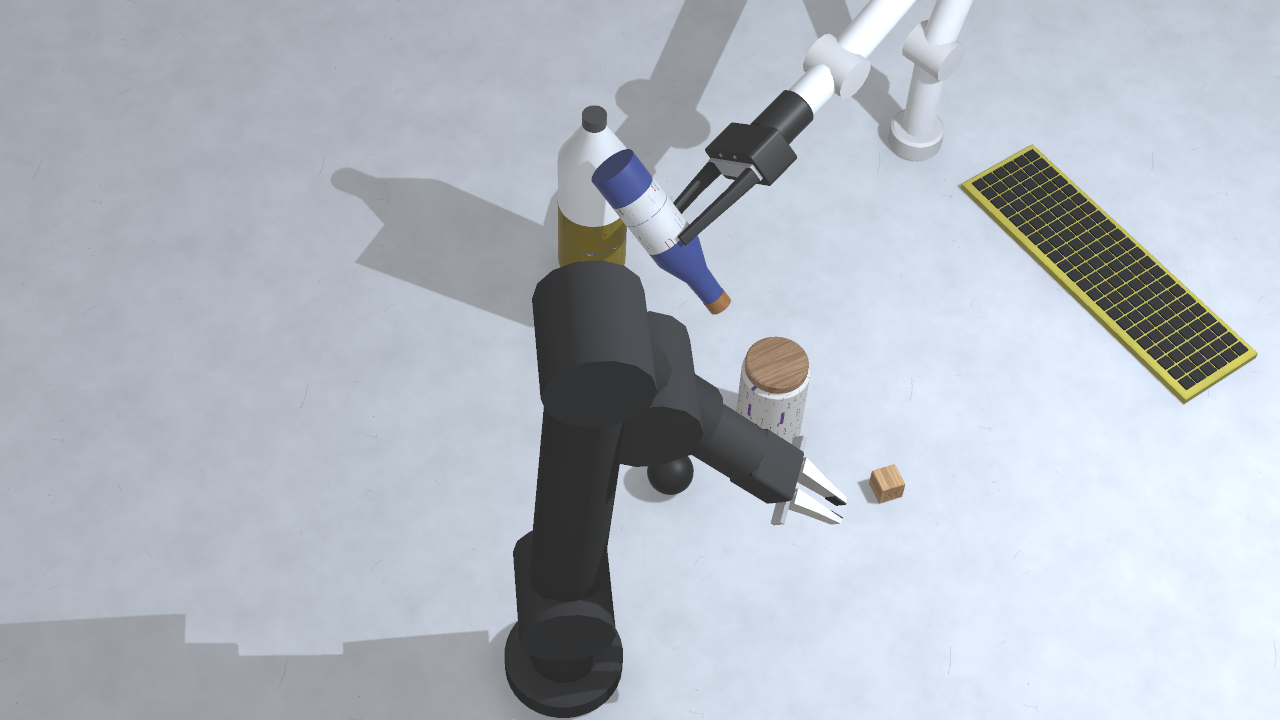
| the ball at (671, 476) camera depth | 2.38m |
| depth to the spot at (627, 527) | 2.39m |
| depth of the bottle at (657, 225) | 2.34m |
